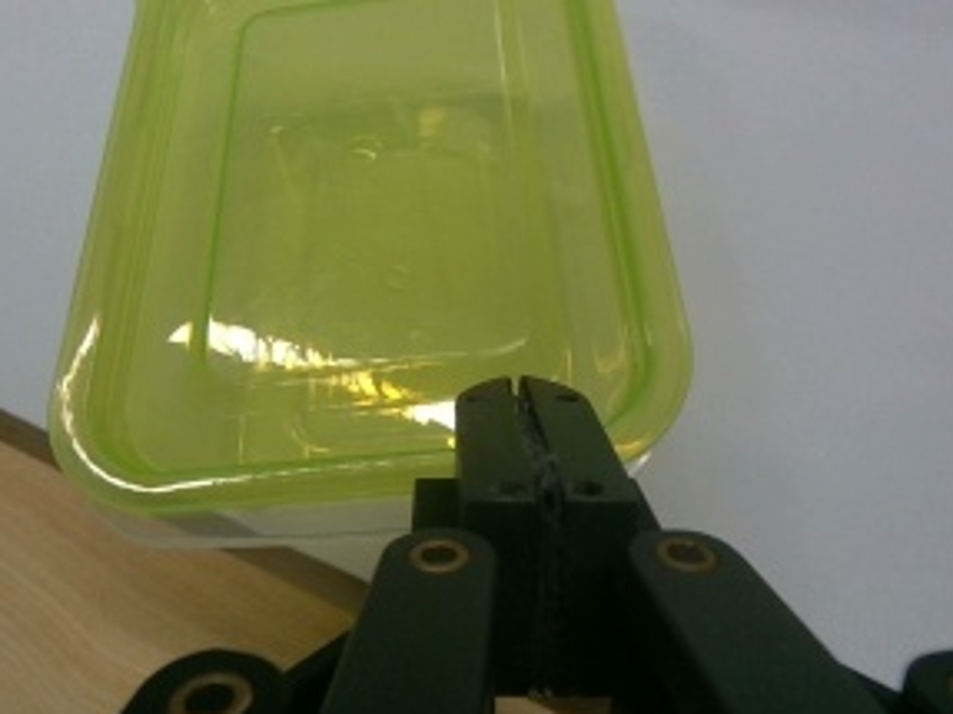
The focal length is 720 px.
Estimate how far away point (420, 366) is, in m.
0.186
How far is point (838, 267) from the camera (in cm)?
18.7
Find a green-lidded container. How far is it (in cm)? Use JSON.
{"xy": [380, 227], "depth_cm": 20.6}
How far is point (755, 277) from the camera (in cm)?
18.8
